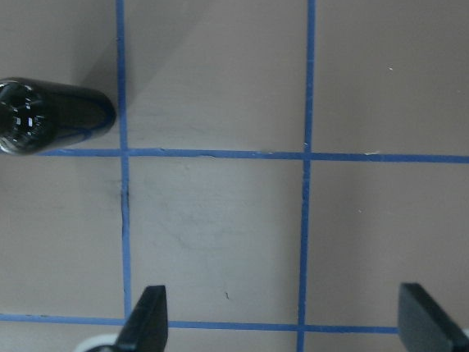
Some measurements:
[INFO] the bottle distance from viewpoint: 0.337 m
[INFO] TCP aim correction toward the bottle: left 0.205 m, up 0.074 m
